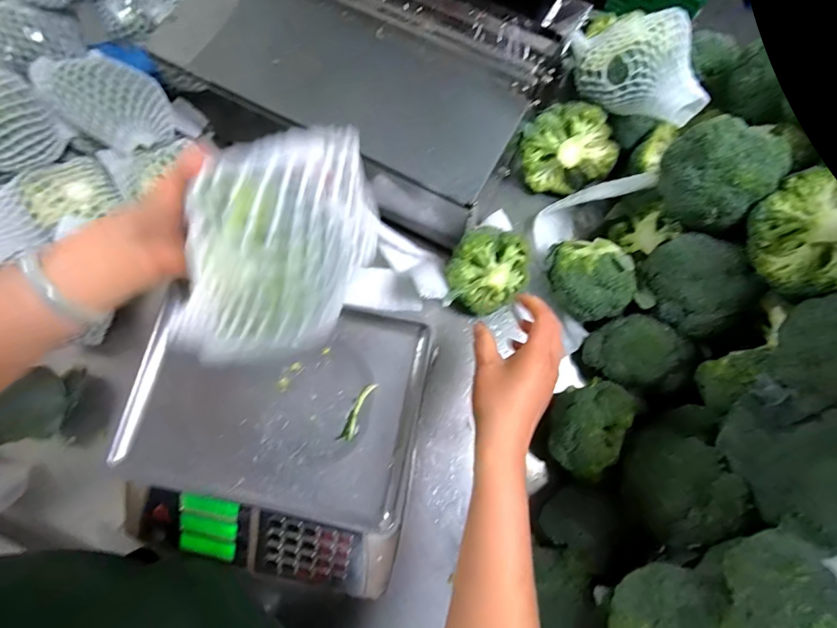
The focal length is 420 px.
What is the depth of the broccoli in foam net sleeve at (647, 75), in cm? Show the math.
Edges: (576, 90), (706, 91)
Real span ~ 16.7 cm
Apparent span = sqrt((706 - 576)**2 + (91 - 90)**2) = 130 px
Distance = focal length * real span / apparent span = 420 * 16.7 / 130 = 54.0 cm
